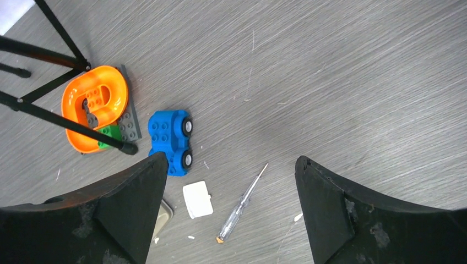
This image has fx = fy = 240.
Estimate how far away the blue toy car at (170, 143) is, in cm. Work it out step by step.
Actual span ≈ 9.3 cm
Opposite edges: (170, 110), (170, 175)
Apparent span = 175 - 110 = 65 px
Distance = focal length · actual span / apparent span = 240 · 9.3 / 65 = 34.3 cm
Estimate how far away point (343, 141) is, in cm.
29.1
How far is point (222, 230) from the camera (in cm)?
33.7
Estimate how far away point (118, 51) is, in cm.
40.2
